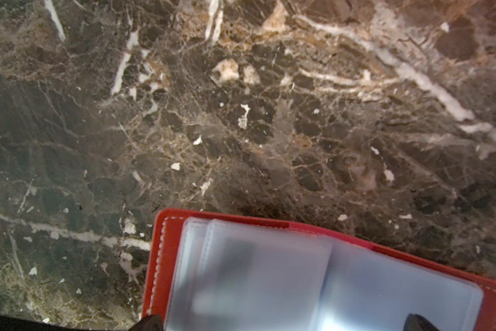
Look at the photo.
If a robot that mixes up left and right were told to grab the one on the right in this view, which of the sleeves at (368, 295) or the blurry credit card at (226, 287) would it grab?
A. the sleeves B. the blurry credit card
B.

Reading across the image the way English is read, which one comes later, the sleeves at (368, 295) or the blurry credit card at (226, 287)?
A. the blurry credit card B. the sleeves
B.

